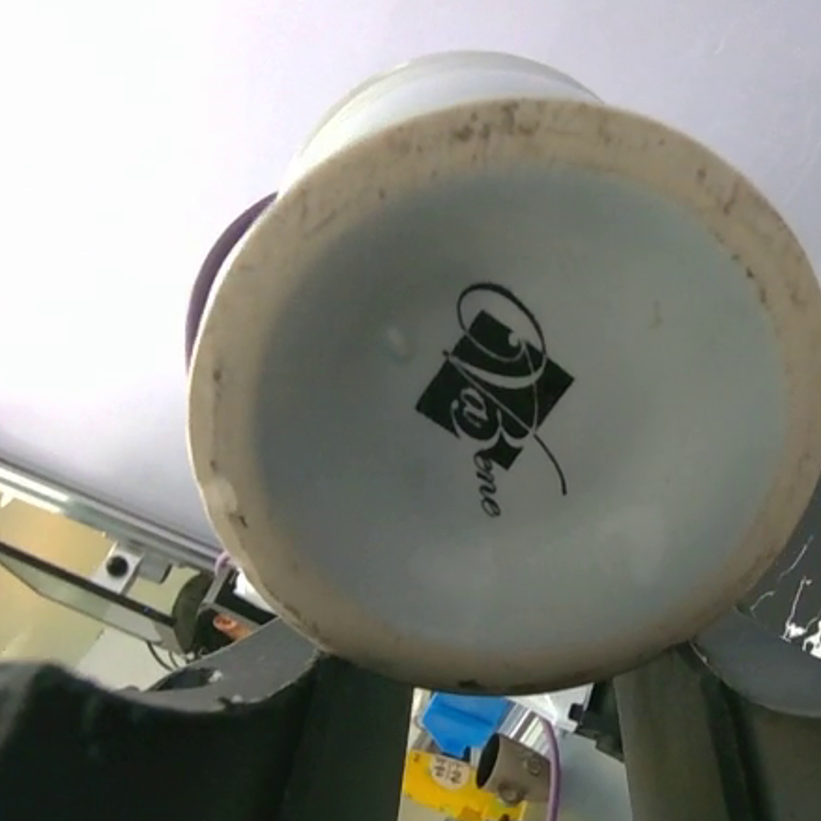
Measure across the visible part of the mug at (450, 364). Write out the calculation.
True size: about 6.6 cm
Edge pixels: (231, 254), (790, 534)
Size in the image = sqrt((790 - 231)^2 + (534 - 254)^2) = 625 px
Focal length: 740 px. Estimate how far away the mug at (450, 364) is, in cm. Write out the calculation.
Distance from the camera = focal length * true size / size in the image = 740 * 6.6 / 625 = 7.8 cm
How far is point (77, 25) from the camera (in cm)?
64.7
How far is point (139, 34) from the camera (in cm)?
65.0
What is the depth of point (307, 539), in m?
0.08
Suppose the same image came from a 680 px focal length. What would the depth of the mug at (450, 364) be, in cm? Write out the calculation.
Distance from the camera = focal length * true size / size in the image = 680 * 6.6 / 625 = 7.2 cm
